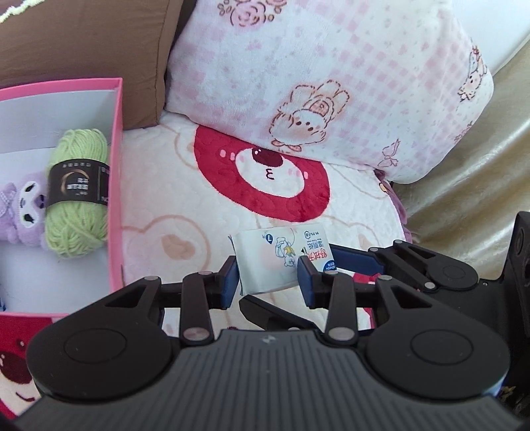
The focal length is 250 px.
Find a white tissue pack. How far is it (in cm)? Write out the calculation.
Location: (282, 259)
Edge pixels: (278, 227), (290, 287)
Size in pixels = sqrt((290 - 278)**2 + (287 - 227)**2) = 61 px
Physical size ~ 4.1 cm
Distance = focal length * physical size / size in pixels = 250 * 4.1 / 61 = 16.8 cm
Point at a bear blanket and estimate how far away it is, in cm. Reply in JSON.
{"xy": [185, 206], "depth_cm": 28.0}
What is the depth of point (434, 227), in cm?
68.1
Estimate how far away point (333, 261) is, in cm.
18.6
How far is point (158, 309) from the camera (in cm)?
7.9
